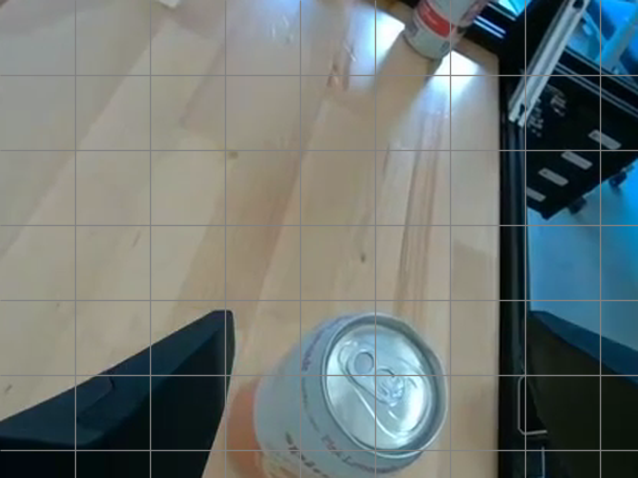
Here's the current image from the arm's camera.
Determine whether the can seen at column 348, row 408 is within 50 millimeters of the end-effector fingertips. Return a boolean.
false
